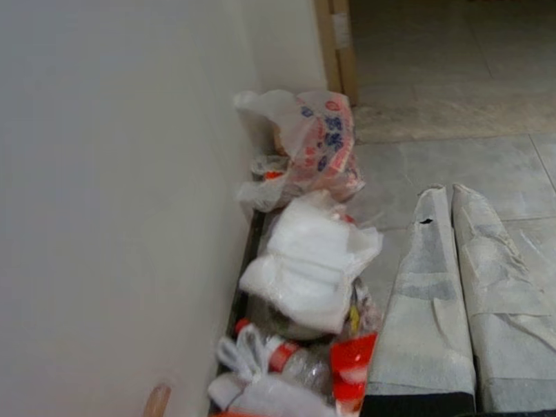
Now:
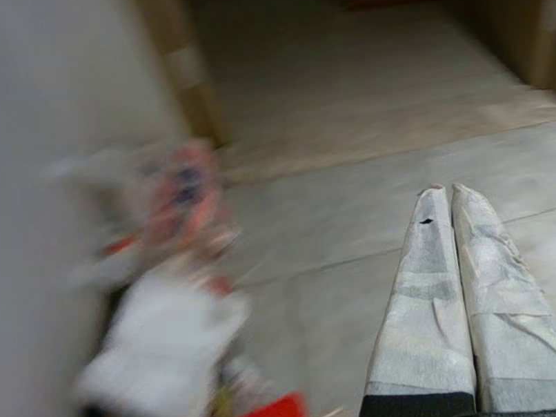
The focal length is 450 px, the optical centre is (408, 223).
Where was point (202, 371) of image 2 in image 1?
[341, 287]
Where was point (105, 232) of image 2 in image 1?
[262, 161]
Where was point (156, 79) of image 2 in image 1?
[318, 36]
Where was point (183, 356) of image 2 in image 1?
[324, 272]
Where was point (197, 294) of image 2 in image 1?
[338, 223]
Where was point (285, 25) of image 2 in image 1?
[412, 6]
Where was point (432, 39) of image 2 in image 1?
[555, 33]
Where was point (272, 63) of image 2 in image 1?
[398, 39]
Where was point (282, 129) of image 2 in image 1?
[406, 99]
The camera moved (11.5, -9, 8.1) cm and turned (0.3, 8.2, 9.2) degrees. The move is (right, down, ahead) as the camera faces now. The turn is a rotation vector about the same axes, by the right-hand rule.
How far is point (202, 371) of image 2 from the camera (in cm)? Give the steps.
Match in image 1: (341, 287)
Lens distortion: small
Without the rotation = (341, 287) rotated by (-0.3, -8.2, -9.2) degrees = (285, 307)
Parallax in x = 285 − 202 = 83 px
Pixels from centre = 285 − 408 = -123 px
Depth = (focal length × move right − pixels from centre × move ahead) ÷ parallax = (450 × 11.5 − (-123) × 8.1) ÷ 83 = (5175 − (-996.3)) ÷ 83 = 6171.3 ÷ 83 = 74.4 cm
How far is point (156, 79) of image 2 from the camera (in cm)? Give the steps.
Match in image 1: (318, 36)
Lens distortion: small
Without the rotation = (318, 36) rotated by (-0.3, -8.2, -9.2) degrees = (219, 53)
Parallax in x = 219 − 156 = 63 px
Pixels from centre = 219 − 408 = -189 px
Depth = (focal length × move right − pixels from centre × move ahead) ÷ parallax = (450 × 11.5 − (-189) × 8.1) ÷ 63 = (5175 − (-1530.9)) ÷ 63 = 6705.9 ÷ 63 = 106.4 cm
